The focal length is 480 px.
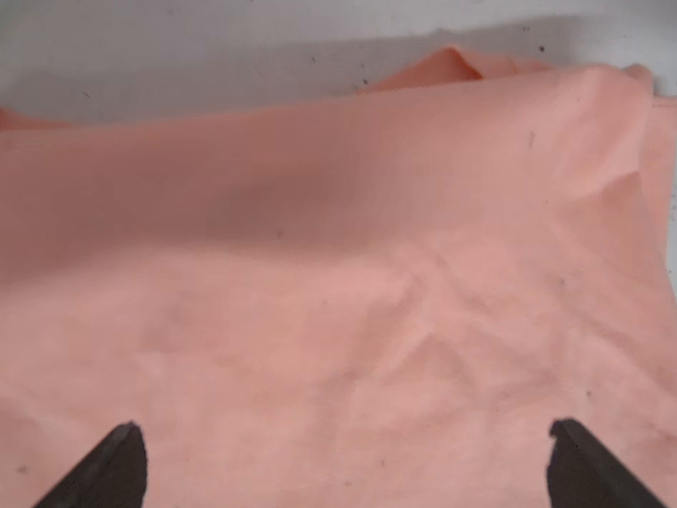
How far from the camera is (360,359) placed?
0.174m

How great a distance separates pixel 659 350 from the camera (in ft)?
0.612

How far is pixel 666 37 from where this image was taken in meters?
0.210

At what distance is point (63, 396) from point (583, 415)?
0.585 feet

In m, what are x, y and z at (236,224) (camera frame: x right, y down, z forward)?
(-0.034, -0.010, 0.162)

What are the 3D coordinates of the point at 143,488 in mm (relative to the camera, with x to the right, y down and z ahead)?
(-39, 43, 106)

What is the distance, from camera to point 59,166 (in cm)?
14.9

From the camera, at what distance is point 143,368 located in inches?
6.64

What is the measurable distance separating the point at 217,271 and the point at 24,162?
6.5 centimetres

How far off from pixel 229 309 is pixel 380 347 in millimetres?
53

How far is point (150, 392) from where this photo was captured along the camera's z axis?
6.70 inches

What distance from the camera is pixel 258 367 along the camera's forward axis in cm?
17.2

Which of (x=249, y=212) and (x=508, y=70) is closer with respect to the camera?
(x=249, y=212)

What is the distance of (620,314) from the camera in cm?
18.7

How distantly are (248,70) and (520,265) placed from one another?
4.91 inches

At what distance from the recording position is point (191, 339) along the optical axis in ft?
0.555

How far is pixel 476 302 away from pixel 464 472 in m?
0.054

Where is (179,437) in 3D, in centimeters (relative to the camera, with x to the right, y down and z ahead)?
(-5.3, 5.5, 17.3)

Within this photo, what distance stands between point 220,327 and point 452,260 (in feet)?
0.274

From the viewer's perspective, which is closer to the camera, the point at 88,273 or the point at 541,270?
the point at 88,273
